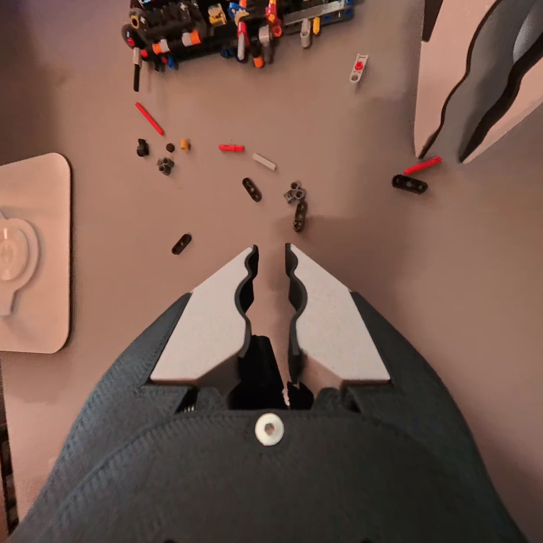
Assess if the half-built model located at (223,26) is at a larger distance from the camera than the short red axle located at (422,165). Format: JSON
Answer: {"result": true}
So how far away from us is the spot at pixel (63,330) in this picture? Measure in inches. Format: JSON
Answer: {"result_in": 9.7}
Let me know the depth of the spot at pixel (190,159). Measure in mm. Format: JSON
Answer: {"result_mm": 218}
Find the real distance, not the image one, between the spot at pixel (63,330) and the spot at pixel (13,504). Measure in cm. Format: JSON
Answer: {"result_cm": 22.5}
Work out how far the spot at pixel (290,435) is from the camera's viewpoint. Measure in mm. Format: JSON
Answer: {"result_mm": 48}
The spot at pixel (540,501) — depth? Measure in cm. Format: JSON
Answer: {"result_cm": 14.1}
